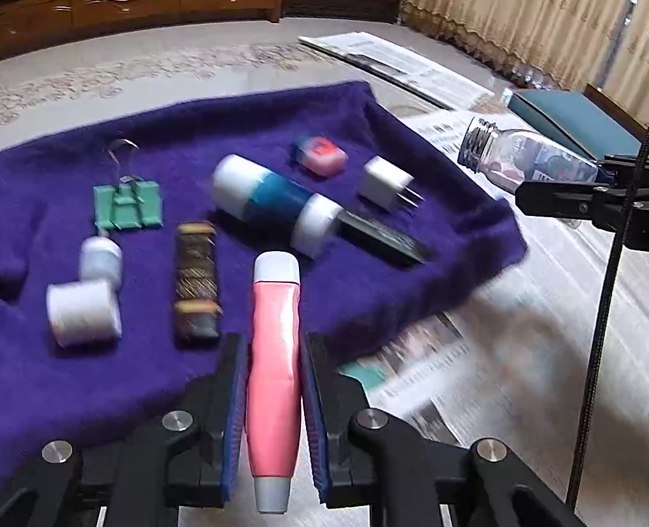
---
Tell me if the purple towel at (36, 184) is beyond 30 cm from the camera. No.
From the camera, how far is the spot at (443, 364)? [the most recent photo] 21 cm.
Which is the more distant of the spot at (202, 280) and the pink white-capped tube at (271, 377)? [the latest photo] The spot at (202, 280).
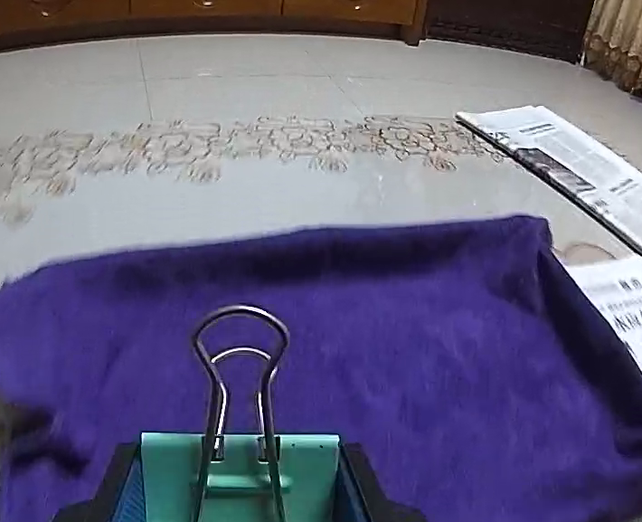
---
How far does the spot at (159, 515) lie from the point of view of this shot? 10 cm.
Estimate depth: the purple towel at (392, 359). 31 cm.
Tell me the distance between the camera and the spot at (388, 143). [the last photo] 52 cm.
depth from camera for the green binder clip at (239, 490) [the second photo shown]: 10 cm.
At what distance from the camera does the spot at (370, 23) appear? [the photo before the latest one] 235 cm.
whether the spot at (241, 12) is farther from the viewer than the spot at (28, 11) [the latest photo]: Yes.
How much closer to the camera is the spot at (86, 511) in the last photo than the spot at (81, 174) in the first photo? 16 cm.
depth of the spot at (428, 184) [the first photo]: 31 cm.
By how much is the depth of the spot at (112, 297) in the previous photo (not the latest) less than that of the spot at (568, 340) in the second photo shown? 18 cm.
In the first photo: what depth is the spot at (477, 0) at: 200 cm.
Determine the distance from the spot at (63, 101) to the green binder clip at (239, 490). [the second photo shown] 157 cm.
